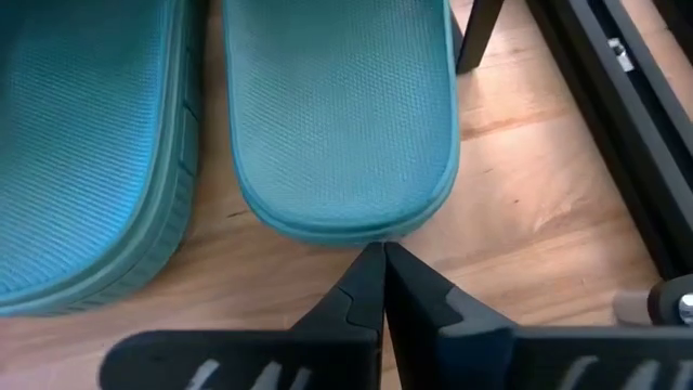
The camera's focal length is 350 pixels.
distance camera to the shelf leg seen at (483,31) = 122 millimetres
distance camera to point (167,49) = 119 millimetres
point (460,215) depth estimate = 133 millimetres
Euclidean the shelf leg seen at (483,31)–point (161,177) = 118 millimetres
farther from viewpoint point (66,299) vs point (610,198) = Point (610,198)
Distance (point (167,49), point (205,180)) = 49 millimetres
estimated depth of point (205,180) = 141 millimetres
point (161,177) z-depth = 109 millimetres
